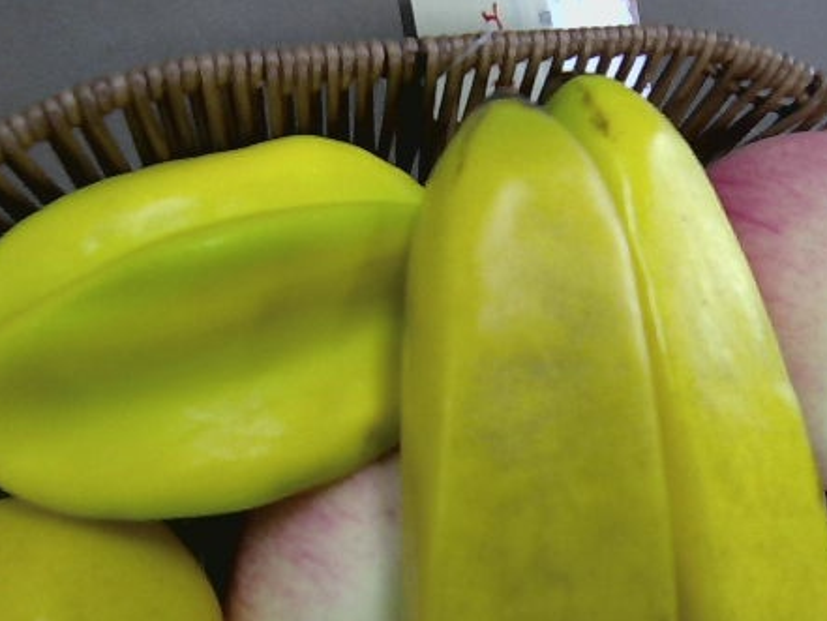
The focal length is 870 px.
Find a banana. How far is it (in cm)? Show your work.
Position in the image: (539, 554)
Opposite edges: (402, 455), (661, 452)
Apparent span = √((661 − 402)² + (455 − 452)²) = 259 px
Actual span ≈ 3.8 cm
Depth = focal length × actual span / apparent span = 870 × 3.8 / 259 = 12.8 cm
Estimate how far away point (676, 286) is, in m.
0.135
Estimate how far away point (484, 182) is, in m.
0.130
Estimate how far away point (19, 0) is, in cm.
20.0
